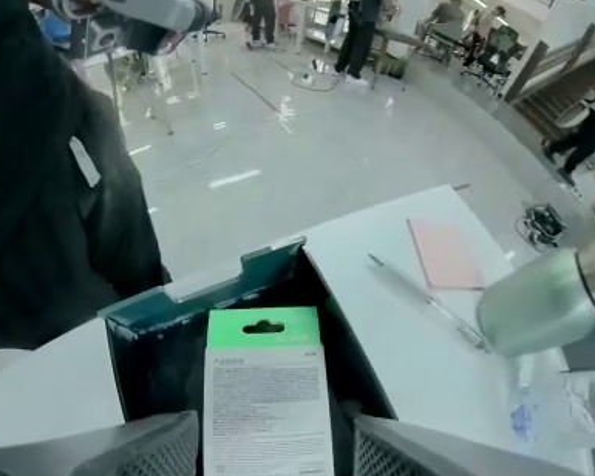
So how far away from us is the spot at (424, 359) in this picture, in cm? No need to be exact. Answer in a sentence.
By my estimate, the spot at (424, 359) is 15cm from the camera.

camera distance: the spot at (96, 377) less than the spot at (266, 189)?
yep

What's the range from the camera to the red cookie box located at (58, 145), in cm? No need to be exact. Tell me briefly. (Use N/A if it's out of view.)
N/A

